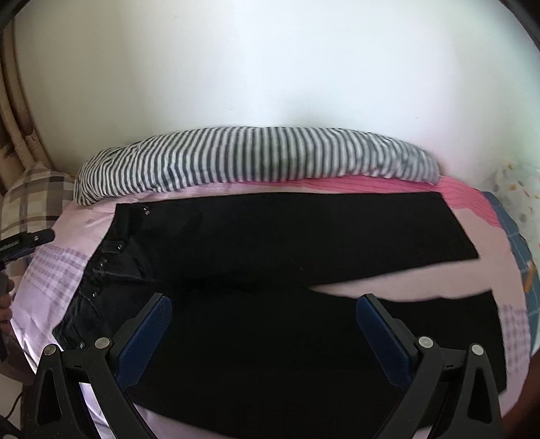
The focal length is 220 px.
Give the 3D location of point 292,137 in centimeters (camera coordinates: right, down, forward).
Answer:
(4.7, -17.3, 44.3)

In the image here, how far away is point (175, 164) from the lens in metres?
0.423

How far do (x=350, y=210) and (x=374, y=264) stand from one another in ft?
0.372

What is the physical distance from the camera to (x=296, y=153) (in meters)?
0.426

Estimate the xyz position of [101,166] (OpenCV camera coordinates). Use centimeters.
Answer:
(-42.7, -14.0, 42.7)

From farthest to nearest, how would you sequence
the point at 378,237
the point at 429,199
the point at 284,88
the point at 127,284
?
the point at 284,88
the point at 429,199
the point at 378,237
the point at 127,284

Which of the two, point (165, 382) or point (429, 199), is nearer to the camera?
point (165, 382)

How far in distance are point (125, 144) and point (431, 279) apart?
0.831 m

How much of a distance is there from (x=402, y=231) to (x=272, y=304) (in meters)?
0.256

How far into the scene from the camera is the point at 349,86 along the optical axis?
0.430 m

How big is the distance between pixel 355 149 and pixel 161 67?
0.512 metres

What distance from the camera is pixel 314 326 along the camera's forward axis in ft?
0.768

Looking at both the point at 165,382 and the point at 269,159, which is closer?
the point at 165,382

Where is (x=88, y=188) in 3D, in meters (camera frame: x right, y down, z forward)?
(-0.480, -0.090, 0.433)

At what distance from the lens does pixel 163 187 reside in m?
0.448

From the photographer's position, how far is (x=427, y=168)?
1.348 ft

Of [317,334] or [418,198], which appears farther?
[418,198]

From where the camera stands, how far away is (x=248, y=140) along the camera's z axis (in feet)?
1.446

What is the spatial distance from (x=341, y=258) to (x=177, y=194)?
363 millimetres

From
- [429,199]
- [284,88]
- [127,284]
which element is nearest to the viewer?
[127,284]

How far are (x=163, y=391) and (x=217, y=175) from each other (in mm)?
397

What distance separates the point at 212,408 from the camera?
16.5 cm

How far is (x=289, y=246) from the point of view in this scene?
1.065ft
